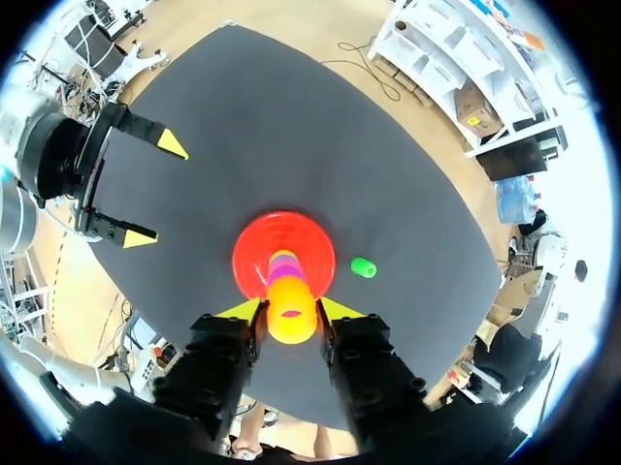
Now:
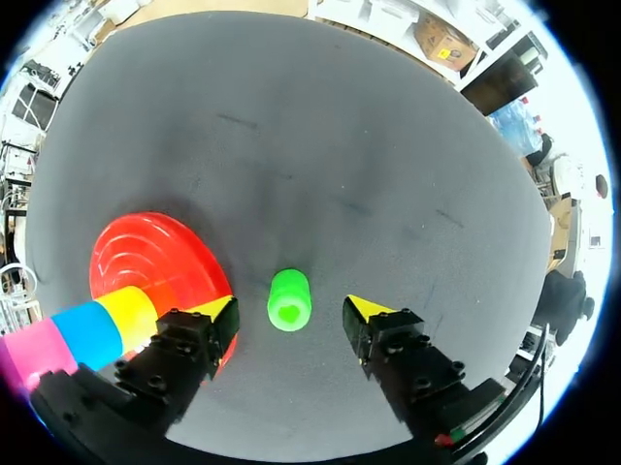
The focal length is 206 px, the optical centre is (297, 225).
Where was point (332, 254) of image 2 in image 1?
[379, 256]
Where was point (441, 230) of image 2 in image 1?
[422, 259]
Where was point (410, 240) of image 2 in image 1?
[408, 259]
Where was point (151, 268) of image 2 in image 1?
[309, 244]
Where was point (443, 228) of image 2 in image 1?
[423, 258]
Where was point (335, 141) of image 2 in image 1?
[393, 211]
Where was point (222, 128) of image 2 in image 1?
[351, 187]
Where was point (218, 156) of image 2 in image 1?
[347, 201]
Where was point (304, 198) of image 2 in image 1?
[376, 231]
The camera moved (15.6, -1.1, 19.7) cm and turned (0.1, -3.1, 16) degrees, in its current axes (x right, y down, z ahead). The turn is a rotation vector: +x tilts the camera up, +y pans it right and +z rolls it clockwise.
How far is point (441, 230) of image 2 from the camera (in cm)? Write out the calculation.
Match in image 1: (422, 259)
Lens distortion: too large to triangulate
Estimated depth: about 15.7 cm
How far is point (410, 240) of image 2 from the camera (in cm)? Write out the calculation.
Match in image 1: (408, 259)
Lens distortion: too large to triangulate
Estimated depth: about 15.6 cm
